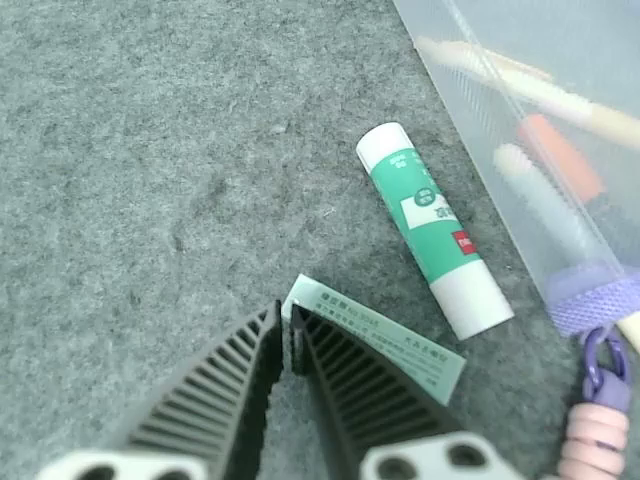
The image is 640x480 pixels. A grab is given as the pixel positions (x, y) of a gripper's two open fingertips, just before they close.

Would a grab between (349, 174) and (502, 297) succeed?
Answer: No

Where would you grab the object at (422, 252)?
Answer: [[372, 254], [472, 210]]

